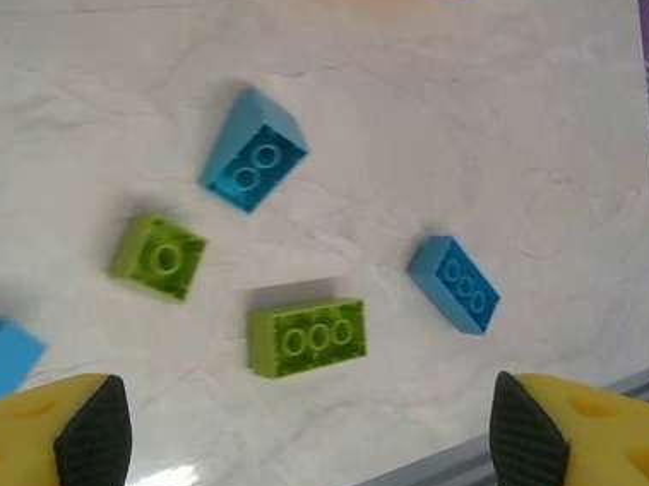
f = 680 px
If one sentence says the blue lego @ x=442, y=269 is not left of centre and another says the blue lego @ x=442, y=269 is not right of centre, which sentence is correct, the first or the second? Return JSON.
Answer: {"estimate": "the first"}
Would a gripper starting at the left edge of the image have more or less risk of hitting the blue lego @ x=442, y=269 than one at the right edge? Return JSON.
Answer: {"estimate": "less"}
